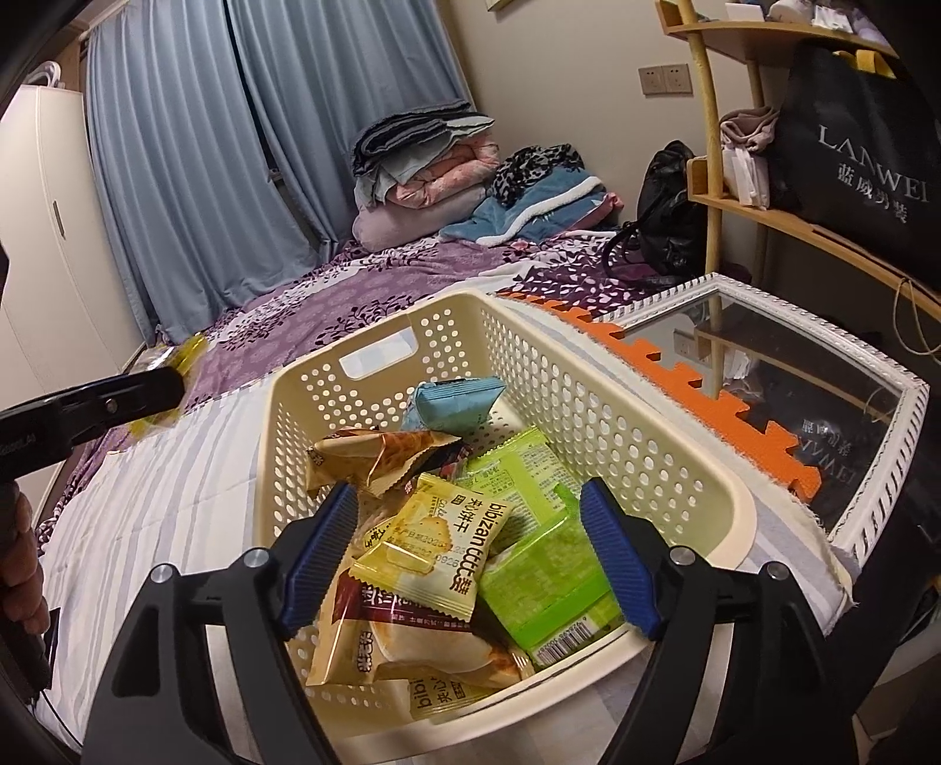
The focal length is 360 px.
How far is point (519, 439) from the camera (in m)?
0.27
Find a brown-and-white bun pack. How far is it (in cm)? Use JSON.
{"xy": [412, 642], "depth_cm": 12.0}
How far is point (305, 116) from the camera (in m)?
1.12
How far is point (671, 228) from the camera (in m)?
0.61
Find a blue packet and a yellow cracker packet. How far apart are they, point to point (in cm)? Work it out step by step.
Blue packet: at (453, 401), depth: about 25.6 cm
Yellow cracker packet: at (436, 548), depth: about 14.7 cm
Difference across the image: about 6.1 cm
Depth difference = 25.6 - 14.7 = 10.9 cm
Distance = sqrt(difference across the image^2 + depth difference^2) = sqrt(6.1^2 + 10.9^2) = 12.5 cm
